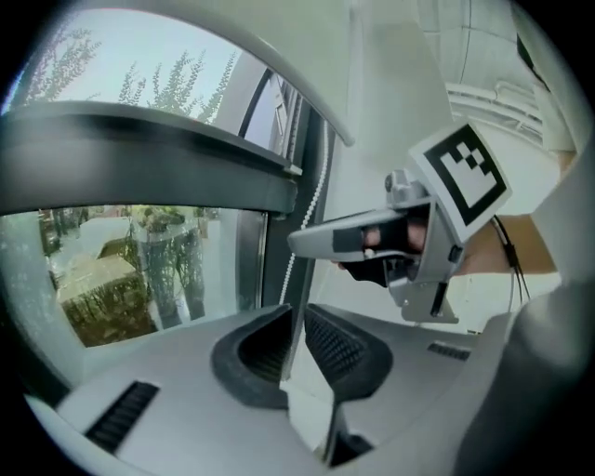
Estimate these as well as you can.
Given the spot at pixel 288,148 and the spot at pixel 231,231, the farther one from the lens is the spot at pixel 231,231.
Between the spot at pixel 251,266 and the spot at pixel 408,127, the object deeper in the scene is the spot at pixel 251,266.
The camera sees the spot at pixel 310,132 at a depth of 24.5 centimeters.
Ranking the spot at pixel 293,249 and the spot at pixel 376,135 by depth, the farther comes out as the spot at pixel 376,135.
The distance separating the spot at pixel 231,231 and the spot at pixel 288,148 is roughly 33.7 centimeters.
The vector from the spot at pixel 251,266 to the spot at pixel 310,132 has a length of 36.7 centimeters.
